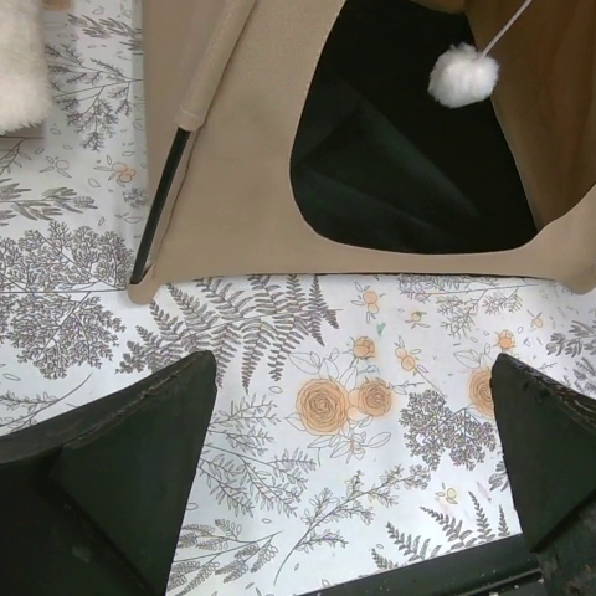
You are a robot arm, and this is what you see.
(1) will need to grip the white pom-pom at pixel column 463, row 77, how wide is it
[a] 1.4 cm
[b] 2.4 cm
[c] 7.5 cm
[d] 4.3 cm
Solution: [d]
(2) Estimate the real-world distance between the tent at pixel column 307, row 154 and the white pom-pom at pixel column 463, row 77.
[a] 10.7 cm
[b] 5.1 cm
[c] 7.4 cm
[d] 15.6 cm
Solution: [d]
